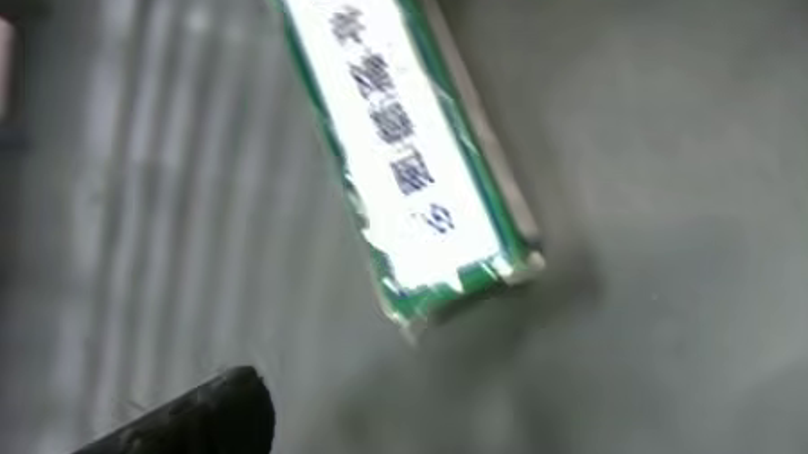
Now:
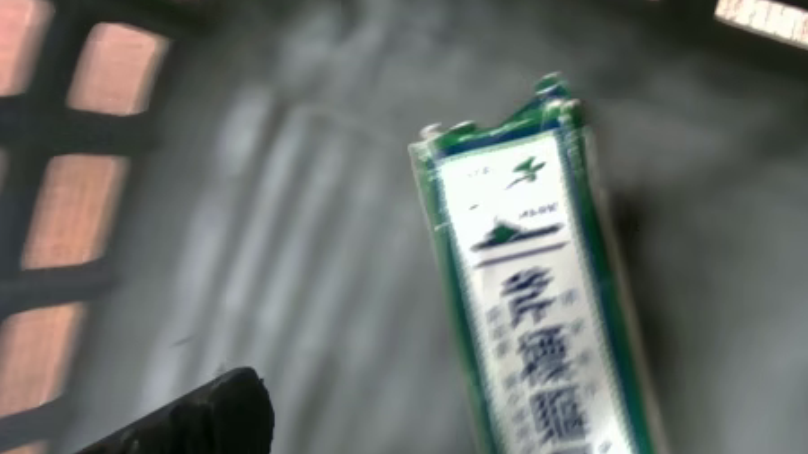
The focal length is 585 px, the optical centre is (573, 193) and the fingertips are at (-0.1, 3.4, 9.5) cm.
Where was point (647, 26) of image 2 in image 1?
out of view
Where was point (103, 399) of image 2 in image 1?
[34, 262]
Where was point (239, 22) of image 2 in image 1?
out of view
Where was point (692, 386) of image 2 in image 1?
[522, 114]
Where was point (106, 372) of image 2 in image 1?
[33, 236]
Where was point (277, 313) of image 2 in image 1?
[178, 153]
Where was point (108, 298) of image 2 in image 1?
[23, 163]
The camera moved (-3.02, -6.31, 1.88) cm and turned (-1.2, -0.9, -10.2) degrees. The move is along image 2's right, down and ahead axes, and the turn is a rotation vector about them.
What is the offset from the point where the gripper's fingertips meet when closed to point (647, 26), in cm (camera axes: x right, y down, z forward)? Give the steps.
Match in image 1: out of view, so can't triangulate
Depth by eye ≈ 12.2 cm
Right of the camera = (x - centre x) × depth / focal length = (647 - 573) × 12.2 / 585 = 1.5 cm
Down from the camera = (y - centre y) × depth / focal length = (26 - 193) × 12.2 / 585 = -3.5 cm
Offset = (right, down, depth) - fingertips = (1.5, -3.5, 12.2) - (-0.1, 3.4, 9.5) = (1.6, -6.9, 2.7) cm
Between the fingers? no
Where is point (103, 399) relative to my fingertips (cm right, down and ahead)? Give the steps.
Match in image 1: (34, 262)
Lens distortion: small
With the camera's turn undone = (34, 262) rotated by (1.2, 0.9, 10.2) degrees = (48, 155)
Parallax in y = 155 - 399 = -244 px
Pixels from centre = 155 - 193 = -38 px
Depth = (focal length × move down - pixels from centre × move ahead) / parallax = (585 × (-6.31) - (-38) × 1.88) / (-244) = (-3691.35 - (-71.44)) / (-244) = -3619.91 / (-244) = 14.8 cm
Right of the camera ≈ -12.1 cm
Down from the camera ≈ 5.3 cm
Offset = (right, down, depth) - fingertips = (-12.1, 5.3, 14.8) - (-0.1, 3.4, 9.5) = (-12.0, 1.9, 5.3) cm
Between the fingers? no
